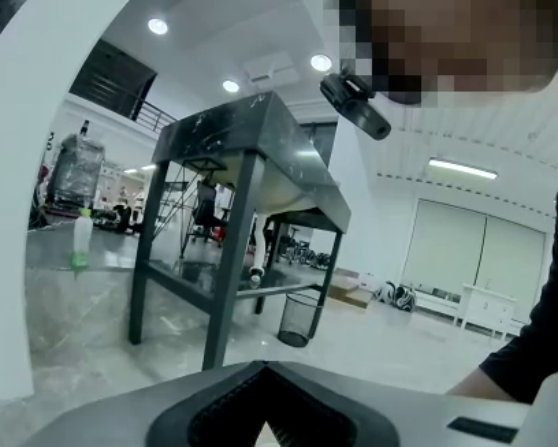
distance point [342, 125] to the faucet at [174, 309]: No faucet visible.
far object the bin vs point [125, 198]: Point [125, 198].
